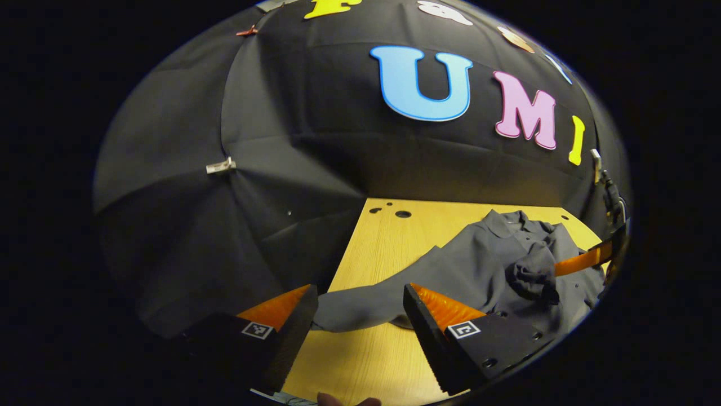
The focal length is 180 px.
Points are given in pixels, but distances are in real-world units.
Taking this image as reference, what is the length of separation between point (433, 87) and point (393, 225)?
0.496 meters

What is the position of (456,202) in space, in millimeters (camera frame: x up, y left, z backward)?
(27, -373, -629)

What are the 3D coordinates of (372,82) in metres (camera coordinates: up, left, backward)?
(0.417, -0.034, -0.403)

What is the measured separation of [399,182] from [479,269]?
0.419m

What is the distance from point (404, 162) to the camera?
56.2cm

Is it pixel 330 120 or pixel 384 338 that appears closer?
pixel 384 338

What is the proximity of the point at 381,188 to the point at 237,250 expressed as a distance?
54.1 centimetres

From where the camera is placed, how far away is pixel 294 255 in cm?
58.8

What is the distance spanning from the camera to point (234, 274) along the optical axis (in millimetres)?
412

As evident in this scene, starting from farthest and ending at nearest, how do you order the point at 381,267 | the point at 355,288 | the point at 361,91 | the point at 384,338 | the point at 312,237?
the point at 312,237, the point at 361,91, the point at 381,267, the point at 355,288, the point at 384,338

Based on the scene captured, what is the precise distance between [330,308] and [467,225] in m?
0.471

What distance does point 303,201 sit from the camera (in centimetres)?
58.6

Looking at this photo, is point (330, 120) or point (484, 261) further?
point (330, 120)

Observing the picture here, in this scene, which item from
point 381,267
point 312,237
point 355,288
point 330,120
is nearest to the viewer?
point 355,288

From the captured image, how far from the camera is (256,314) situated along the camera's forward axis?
0.078 meters

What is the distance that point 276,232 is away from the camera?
548mm

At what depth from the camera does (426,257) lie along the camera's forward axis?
1.164 ft

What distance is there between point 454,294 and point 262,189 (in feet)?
1.910

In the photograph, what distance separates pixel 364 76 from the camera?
1.293 ft

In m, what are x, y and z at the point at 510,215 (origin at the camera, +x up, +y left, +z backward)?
(-0.032, -0.564, -0.506)

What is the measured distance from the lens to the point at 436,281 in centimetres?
29.1

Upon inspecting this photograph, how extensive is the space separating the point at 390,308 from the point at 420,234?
275 millimetres

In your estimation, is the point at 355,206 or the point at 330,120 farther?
the point at 355,206
